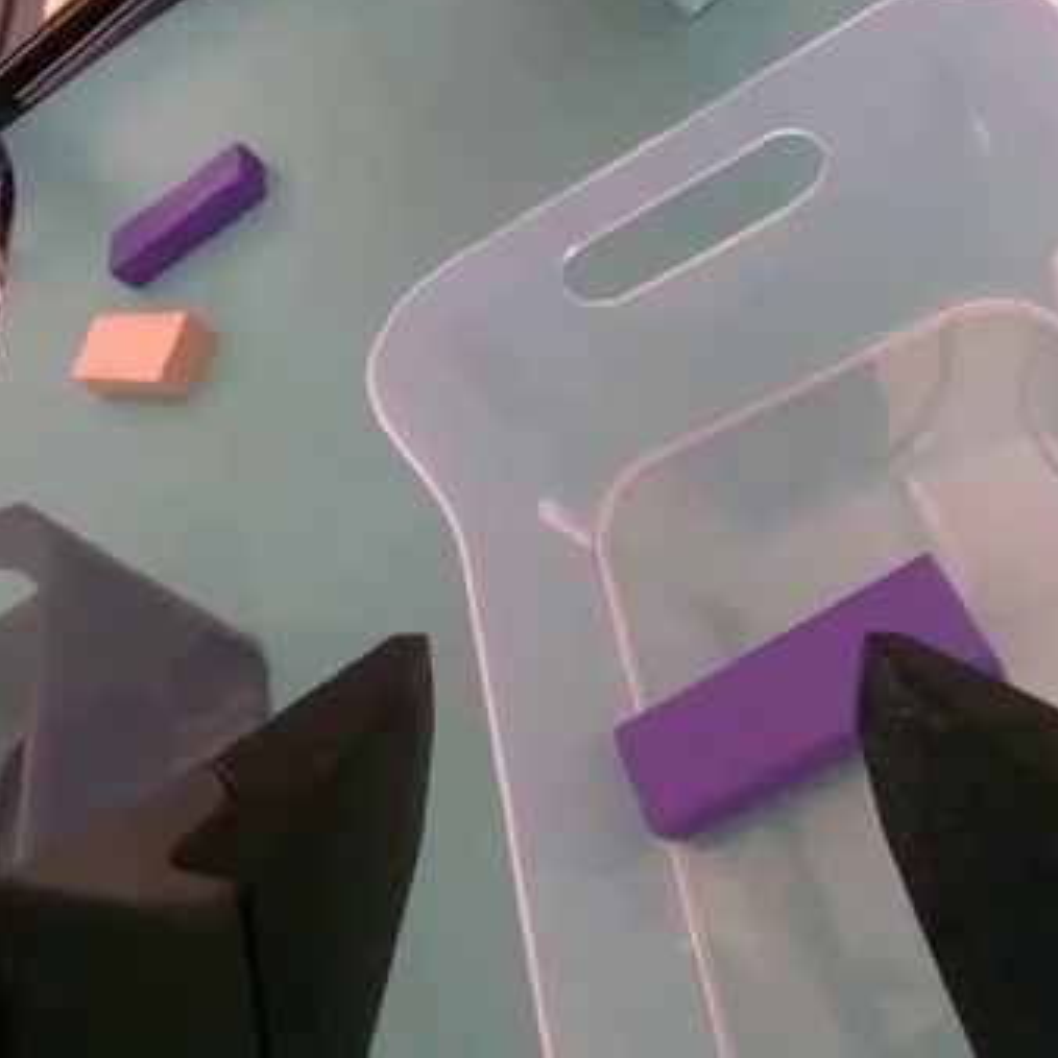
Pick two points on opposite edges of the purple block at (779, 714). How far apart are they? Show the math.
Physical size ≈ 7.3 cm
Endpoints: (637, 795), (964, 611)
Size in the image = √((964 − 637)² + (795 − 611)²) = 375 px
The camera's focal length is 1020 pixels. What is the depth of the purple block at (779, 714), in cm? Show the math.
Depth = focal length × physical size / size in the image = 1020 × 7.3 / 375 = 19.9 cm
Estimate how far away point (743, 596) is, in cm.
23.0
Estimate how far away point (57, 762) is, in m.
0.22
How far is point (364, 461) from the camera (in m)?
0.31
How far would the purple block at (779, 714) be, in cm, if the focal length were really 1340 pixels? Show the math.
Depth = focal length × physical size / size in the image = 1340 × 7.3 / 375 = 26.1 cm
